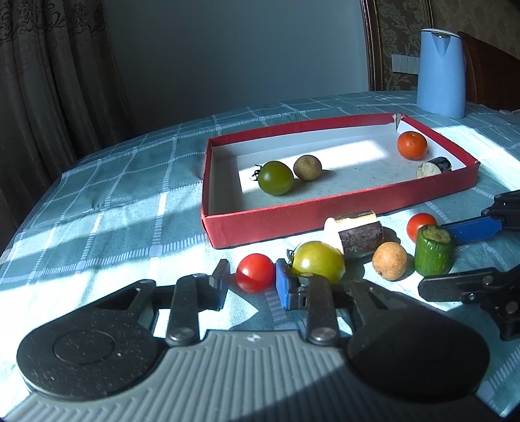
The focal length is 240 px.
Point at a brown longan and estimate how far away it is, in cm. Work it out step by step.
Pixel: (307, 167)
Edge pixels: (298, 158), (317, 178)
Span in pixels = √((317 - 298)² + (178 - 158)²) = 28 px
Real span ≈ 3.0 cm
Distance = focal length · real span / span in pixels = 240 · 3.0 / 28 = 25.7 cm
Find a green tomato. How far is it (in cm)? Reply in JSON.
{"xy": [276, 178], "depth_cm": 23.2}
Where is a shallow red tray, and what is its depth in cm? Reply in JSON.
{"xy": [308, 219], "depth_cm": 19.0}
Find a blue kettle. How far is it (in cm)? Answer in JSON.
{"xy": [440, 71], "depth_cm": 39.6}
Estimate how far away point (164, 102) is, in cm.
111.8
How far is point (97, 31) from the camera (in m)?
0.799
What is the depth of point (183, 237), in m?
0.220
